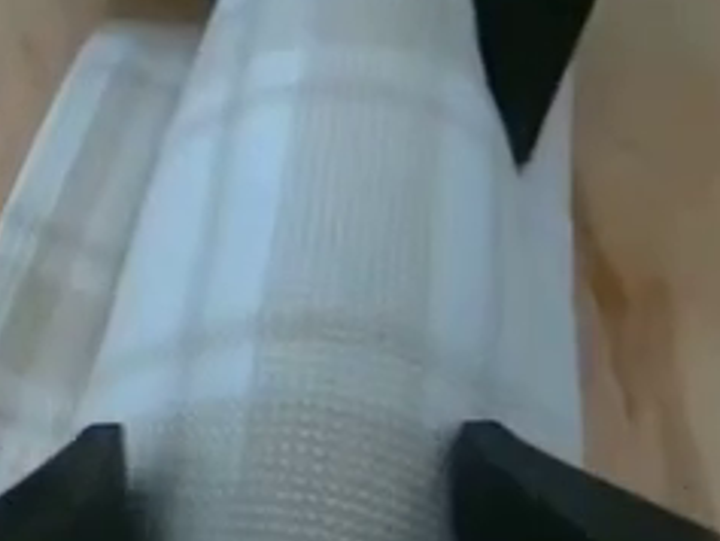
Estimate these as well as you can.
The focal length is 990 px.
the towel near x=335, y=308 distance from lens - 11.6cm.
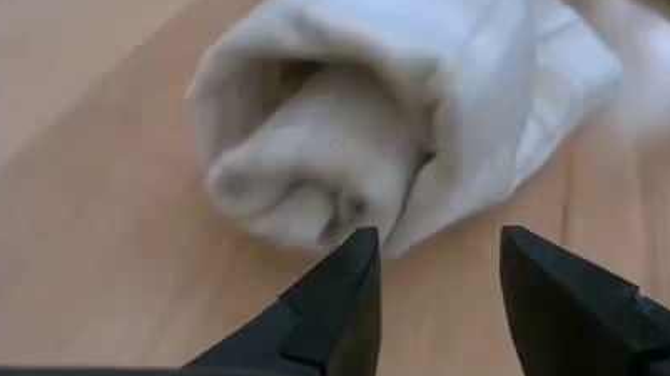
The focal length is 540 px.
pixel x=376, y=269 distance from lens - 9.0cm.
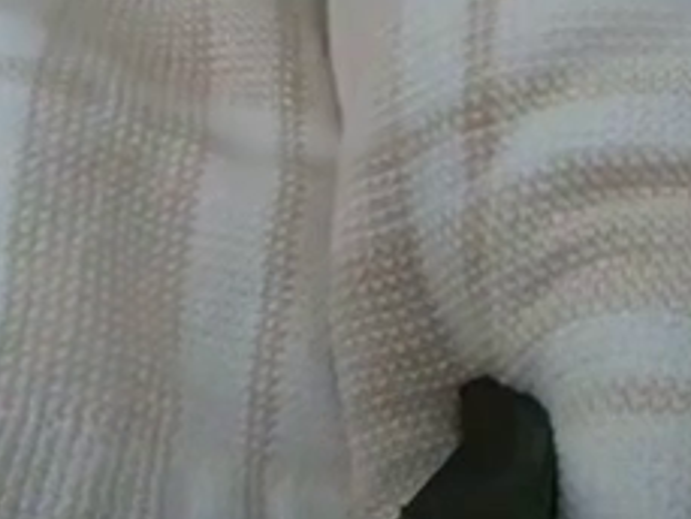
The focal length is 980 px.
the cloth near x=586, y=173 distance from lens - 9.3cm.
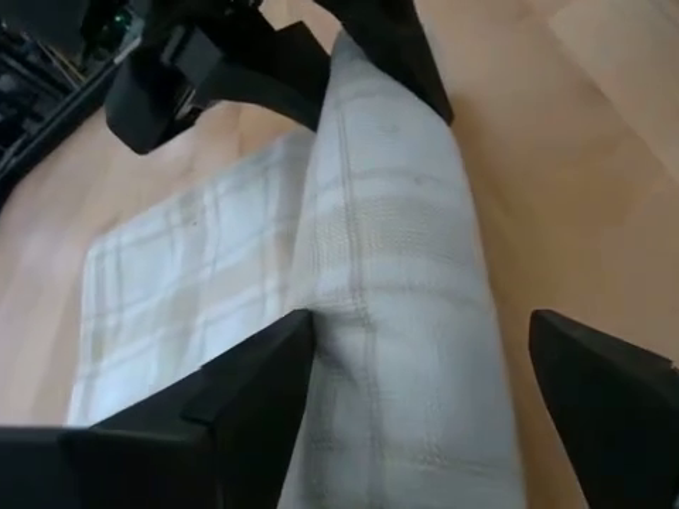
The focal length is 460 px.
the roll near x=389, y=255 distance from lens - 11.8cm.
